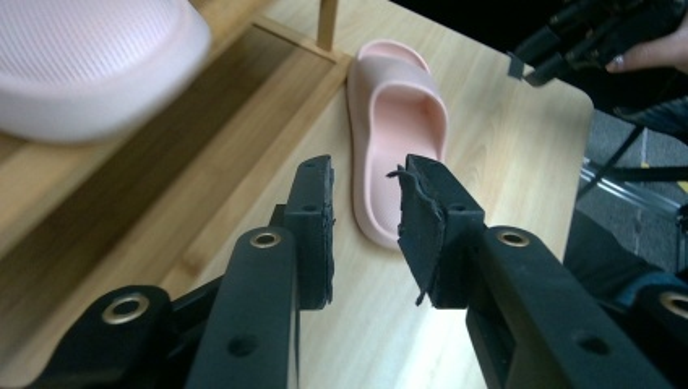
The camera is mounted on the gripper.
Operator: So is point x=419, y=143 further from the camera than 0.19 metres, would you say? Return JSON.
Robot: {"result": true}
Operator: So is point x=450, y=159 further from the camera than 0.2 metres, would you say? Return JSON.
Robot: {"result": true}
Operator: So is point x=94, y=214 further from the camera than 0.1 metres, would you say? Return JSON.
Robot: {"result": true}
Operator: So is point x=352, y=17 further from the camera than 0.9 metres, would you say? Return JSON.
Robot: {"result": false}
